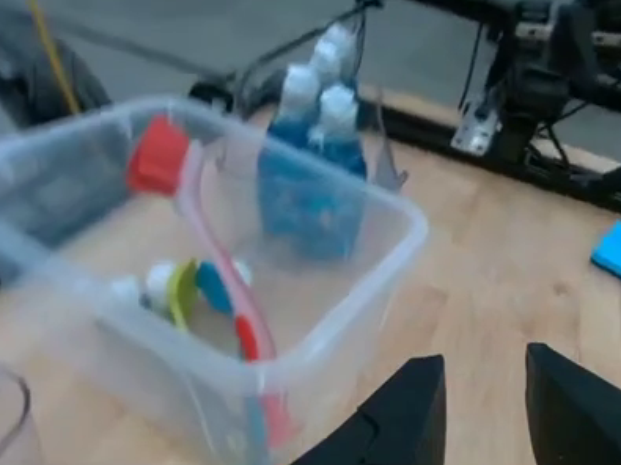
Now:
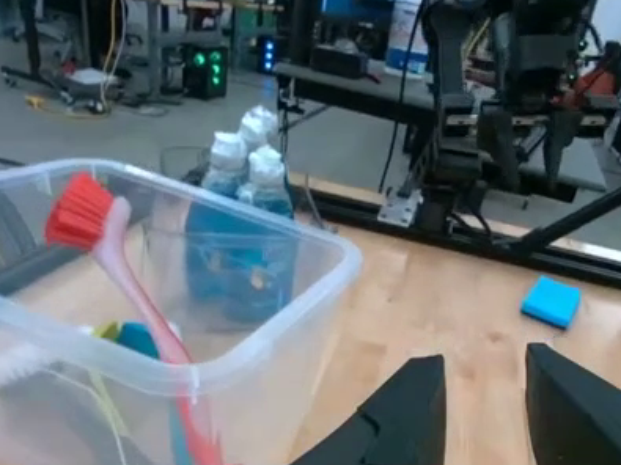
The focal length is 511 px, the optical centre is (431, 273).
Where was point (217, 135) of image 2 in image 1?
[291, 69]
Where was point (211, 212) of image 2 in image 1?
[281, 161]
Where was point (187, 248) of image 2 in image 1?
[259, 192]
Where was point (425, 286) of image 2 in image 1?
[493, 225]
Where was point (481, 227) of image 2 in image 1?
[559, 157]
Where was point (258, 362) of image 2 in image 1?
[319, 357]
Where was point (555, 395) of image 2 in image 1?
on the gripper
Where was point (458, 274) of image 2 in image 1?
[529, 212]
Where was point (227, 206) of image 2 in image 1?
[296, 158]
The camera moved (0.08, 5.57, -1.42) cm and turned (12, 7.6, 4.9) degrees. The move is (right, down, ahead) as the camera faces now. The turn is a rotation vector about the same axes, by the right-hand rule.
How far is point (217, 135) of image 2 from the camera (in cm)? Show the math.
In image 1: (291, 69)
Lens distortion: small
With the camera's turn undone = (291, 69) rotated by (-12, -7.6, -4.9) degrees = (213, 194)
Disparity in y = 194 - 135 = 59 px
Pixels from centre = 194 - 273 = -79 px
Depth = (focal length * move down - pixels from centre * move ahead) / disparity = (511 * 5.57 - (-79) * (-1.42)) / 59 = (2846.27 - 112.18) / 59 = 2734.09 / 59 = 46.3 cm
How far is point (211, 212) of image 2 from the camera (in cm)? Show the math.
In image 1: (281, 161)
Lens distortion: small
With the camera's turn undone = (281, 161) rotated by (-12, -7.6, -4.9) degrees = (203, 283)
Disparity in y = 283 - 212 = 71 px
Pixels from centre = 283 - 273 = 10 px
Depth = (focal length * move down - pixels from centre * move ahead) / disparity = (511 * 5.57 - 10 * (-1.42)) / 71 = (2846.27 - (-14.2)) / 71 = 2860.47 / 71 = 40.3 cm
